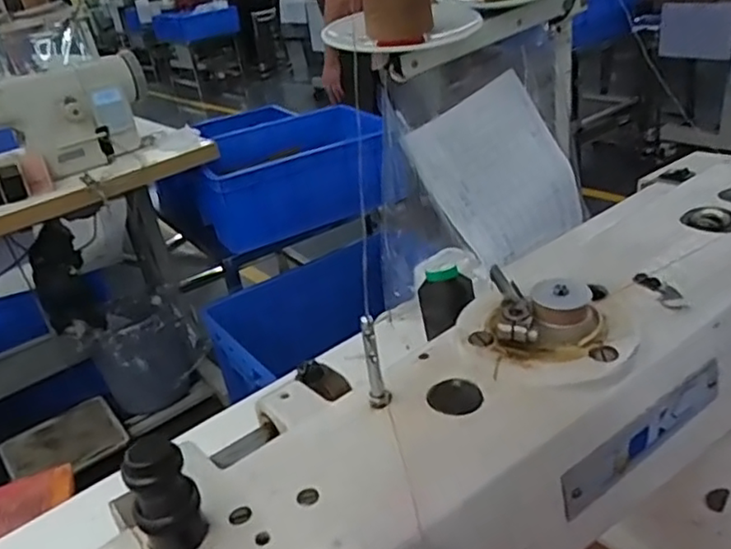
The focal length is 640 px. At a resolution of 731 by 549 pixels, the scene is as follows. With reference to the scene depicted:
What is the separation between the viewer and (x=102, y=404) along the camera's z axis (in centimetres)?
162.7

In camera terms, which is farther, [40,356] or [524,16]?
[40,356]

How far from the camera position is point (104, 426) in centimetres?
157.0

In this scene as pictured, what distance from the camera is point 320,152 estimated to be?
1358 mm

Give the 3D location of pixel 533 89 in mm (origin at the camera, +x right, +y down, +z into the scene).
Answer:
(177, -194, 665)

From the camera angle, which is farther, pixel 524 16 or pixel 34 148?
pixel 34 148

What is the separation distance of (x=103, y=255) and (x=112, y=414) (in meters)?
0.440

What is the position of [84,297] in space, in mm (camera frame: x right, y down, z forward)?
(-598, 48, 1355)

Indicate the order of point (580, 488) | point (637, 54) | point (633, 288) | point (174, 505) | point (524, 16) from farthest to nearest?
point (637, 54), point (524, 16), point (633, 288), point (580, 488), point (174, 505)

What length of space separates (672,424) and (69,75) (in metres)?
1.355

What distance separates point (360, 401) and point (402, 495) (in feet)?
0.179

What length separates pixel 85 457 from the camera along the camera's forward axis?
1462 millimetres

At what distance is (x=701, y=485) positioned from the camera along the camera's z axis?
37.9 centimetres

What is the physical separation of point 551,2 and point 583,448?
0.479 meters

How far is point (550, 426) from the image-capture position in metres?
0.242

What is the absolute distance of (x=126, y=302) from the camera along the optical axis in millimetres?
1757

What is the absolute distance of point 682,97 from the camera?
253.7 cm

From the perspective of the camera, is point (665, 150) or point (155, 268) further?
point (665, 150)

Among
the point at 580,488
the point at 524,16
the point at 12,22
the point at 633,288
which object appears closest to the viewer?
the point at 580,488

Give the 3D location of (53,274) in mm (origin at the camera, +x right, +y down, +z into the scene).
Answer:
(-652, -1, 1331)

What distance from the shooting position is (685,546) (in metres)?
0.405

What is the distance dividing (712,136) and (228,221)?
2.073m

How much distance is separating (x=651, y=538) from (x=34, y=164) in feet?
4.281
